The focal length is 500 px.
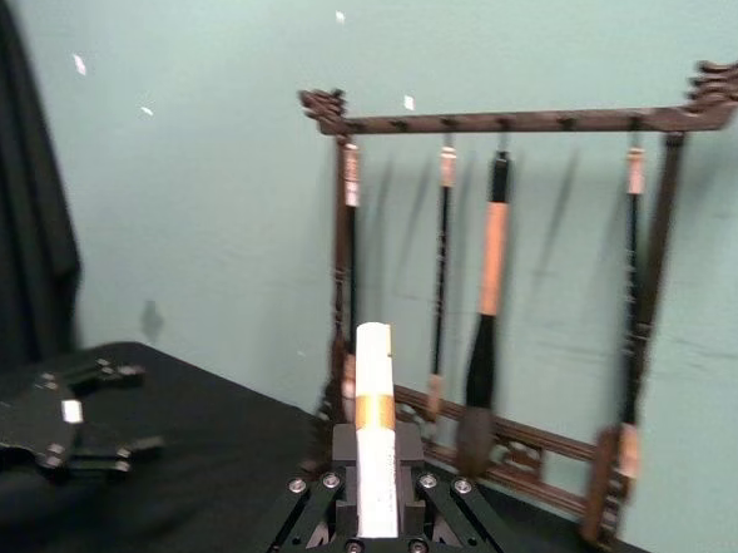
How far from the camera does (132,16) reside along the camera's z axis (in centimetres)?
65.9

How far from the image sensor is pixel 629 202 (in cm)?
30.9

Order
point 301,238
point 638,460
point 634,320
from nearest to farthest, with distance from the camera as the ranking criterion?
point 634,320
point 638,460
point 301,238

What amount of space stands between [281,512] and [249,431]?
46.3 cm

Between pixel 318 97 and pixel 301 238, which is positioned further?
pixel 301 238

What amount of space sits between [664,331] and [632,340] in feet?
0.21

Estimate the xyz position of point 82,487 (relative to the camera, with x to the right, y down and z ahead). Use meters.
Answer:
(-0.273, 0.201, 0.455)

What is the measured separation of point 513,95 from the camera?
0.40m

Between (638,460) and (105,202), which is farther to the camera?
(105,202)

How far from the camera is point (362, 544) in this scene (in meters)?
0.10

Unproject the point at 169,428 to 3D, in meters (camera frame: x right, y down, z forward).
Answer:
(-0.230, 0.175, 0.559)

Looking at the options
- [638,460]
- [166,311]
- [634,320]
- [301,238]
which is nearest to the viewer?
[634,320]

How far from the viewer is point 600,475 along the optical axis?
0.35 metres

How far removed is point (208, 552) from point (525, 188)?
390 millimetres

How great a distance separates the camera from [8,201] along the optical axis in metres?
0.80

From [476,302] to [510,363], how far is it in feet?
0.20

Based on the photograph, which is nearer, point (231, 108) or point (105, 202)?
point (231, 108)

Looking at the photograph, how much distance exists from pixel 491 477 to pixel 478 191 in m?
0.24

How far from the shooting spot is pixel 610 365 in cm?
39.0

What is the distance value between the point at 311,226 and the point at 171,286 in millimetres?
301

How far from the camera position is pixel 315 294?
567 mm

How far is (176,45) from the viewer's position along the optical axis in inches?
24.38

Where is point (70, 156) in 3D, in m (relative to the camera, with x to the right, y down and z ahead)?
(-0.510, -0.206, 0.824)
